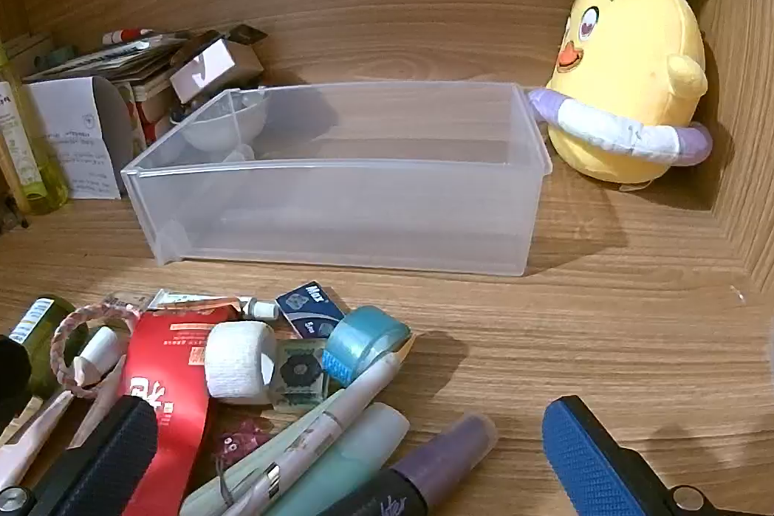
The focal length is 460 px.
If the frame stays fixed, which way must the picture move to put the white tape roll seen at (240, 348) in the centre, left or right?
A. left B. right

B

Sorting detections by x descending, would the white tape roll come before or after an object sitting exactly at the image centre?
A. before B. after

B

